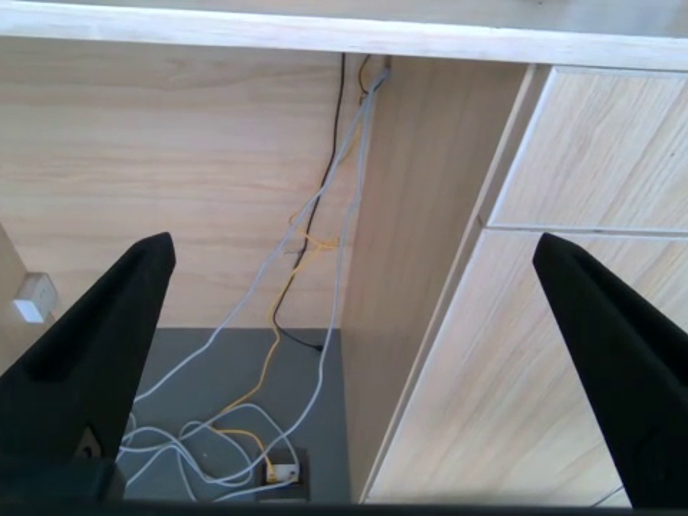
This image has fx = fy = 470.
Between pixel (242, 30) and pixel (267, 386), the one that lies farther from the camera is pixel (267, 386).
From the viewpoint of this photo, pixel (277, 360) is 44.4 inches away.
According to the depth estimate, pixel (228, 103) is 30.4 inches from the camera.
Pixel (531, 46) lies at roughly 11.5 inches from the camera.
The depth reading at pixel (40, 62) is 27.8 inches.
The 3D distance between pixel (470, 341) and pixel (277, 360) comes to 28.8 inches.
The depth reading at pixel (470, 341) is 18.7 inches.
